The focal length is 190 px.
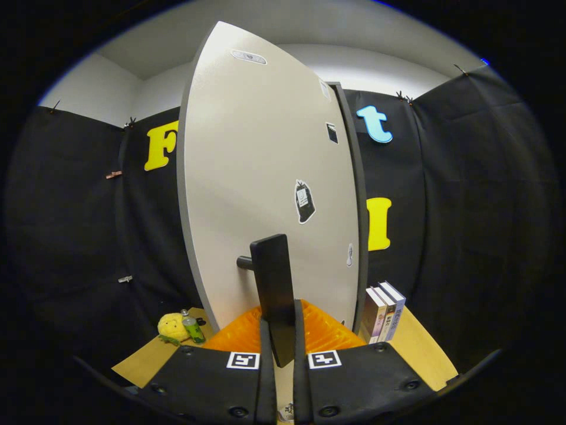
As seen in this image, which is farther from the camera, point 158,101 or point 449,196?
point 158,101

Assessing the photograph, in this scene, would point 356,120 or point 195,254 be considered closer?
point 195,254

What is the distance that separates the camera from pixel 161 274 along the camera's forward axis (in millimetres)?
799

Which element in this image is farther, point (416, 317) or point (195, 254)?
point (416, 317)

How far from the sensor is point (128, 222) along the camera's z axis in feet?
2.56

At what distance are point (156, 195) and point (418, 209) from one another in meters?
1.30

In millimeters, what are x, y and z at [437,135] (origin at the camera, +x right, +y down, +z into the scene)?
(792, -471, 679)

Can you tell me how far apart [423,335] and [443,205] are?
694 mm

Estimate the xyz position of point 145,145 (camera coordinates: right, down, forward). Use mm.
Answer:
(-737, -423, 789)

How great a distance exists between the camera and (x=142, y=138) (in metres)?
0.79

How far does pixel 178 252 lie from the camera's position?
80.4 centimetres

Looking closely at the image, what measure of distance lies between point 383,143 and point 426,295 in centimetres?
95.8

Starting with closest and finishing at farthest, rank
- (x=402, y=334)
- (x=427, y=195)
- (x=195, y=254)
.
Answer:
(x=195, y=254) → (x=402, y=334) → (x=427, y=195)

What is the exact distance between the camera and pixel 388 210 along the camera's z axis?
2.686 ft

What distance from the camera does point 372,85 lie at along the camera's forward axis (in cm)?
80.1

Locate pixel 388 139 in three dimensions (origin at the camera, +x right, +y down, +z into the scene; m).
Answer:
(0.521, -0.427, 0.799)

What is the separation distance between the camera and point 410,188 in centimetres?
80.5

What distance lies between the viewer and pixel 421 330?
0.44 meters

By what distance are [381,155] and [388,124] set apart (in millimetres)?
224

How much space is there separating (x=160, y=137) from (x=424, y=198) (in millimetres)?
1413

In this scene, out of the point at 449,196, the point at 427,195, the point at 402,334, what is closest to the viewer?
the point at 402,334

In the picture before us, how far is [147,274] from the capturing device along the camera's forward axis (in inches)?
30.72

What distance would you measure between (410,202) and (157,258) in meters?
1.30
